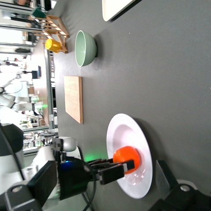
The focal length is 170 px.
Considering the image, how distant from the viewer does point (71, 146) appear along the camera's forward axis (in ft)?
1.243

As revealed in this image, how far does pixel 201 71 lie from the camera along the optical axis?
0.274 meters

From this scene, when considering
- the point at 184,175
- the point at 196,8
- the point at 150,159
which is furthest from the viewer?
the point at 150,159

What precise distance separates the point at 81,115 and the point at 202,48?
2.214ft

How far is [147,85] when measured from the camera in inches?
15.71

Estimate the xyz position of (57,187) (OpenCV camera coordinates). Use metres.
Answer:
(-0.094, 0.160, 0.334)

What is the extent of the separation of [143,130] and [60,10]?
1.035 m

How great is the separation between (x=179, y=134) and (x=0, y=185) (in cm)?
34.0

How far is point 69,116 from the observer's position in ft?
3.701

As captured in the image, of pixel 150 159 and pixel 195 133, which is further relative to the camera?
pixel 150 159

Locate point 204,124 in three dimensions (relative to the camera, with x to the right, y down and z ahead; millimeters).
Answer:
(166, 32, 275)

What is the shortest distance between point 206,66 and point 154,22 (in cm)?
16.2

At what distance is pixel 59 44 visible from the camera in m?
1.063

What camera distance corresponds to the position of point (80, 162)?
383 millimetres

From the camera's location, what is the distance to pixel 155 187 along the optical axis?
39.8 centimetres

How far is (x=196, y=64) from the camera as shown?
0.919 feet

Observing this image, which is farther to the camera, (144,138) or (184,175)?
(144,138)
